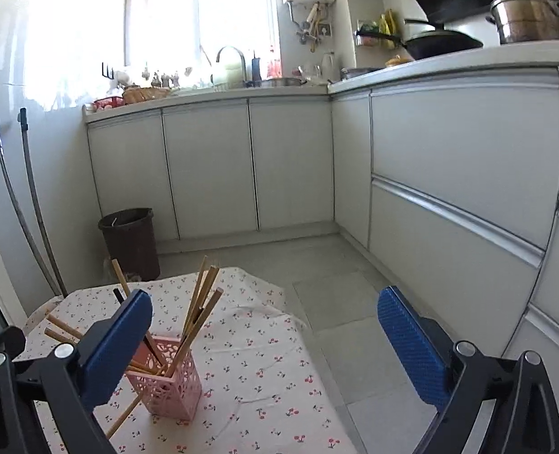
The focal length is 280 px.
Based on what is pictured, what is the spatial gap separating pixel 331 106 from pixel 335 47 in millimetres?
725

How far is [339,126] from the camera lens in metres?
1.21

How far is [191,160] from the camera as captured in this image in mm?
1219

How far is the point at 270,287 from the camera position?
67.3 centimetres

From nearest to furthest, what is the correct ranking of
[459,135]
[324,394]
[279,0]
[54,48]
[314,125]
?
[324,394], [459,135], [54,48], [314,125], [279,0]

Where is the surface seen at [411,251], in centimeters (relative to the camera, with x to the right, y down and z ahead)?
(42.1, 8.2, 81.4)

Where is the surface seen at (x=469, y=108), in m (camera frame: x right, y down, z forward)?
(0.434, -0.258, 0.475)

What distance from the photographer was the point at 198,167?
1.24 meters

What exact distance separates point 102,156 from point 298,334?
3.978ft

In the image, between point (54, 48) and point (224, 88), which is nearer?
point (54, 48)

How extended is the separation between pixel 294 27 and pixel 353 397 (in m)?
2.00

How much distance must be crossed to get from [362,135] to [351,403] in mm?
918

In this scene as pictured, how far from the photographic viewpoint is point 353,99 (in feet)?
3.38

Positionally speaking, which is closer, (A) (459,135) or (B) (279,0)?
(A) (459,135)

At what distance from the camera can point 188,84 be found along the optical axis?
1601 millimetres

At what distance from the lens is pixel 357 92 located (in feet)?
3.20

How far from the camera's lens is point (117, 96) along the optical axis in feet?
3.70
